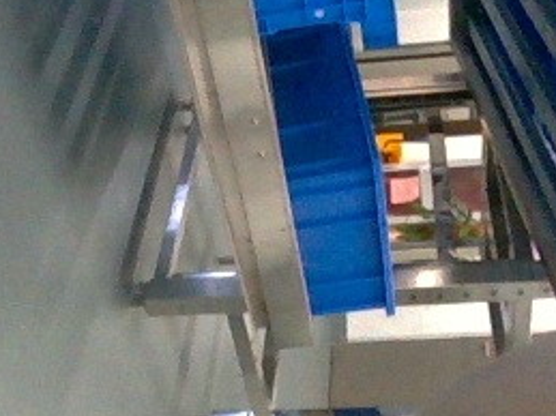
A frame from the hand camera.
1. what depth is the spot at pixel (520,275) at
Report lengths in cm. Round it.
157 cm
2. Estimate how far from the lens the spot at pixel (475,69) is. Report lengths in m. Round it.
1.99 m
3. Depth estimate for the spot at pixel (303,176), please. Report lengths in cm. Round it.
130 cm
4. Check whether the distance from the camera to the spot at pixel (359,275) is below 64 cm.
no
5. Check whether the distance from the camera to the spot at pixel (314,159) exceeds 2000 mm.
no
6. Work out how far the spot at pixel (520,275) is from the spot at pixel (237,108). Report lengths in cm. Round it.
69 cm
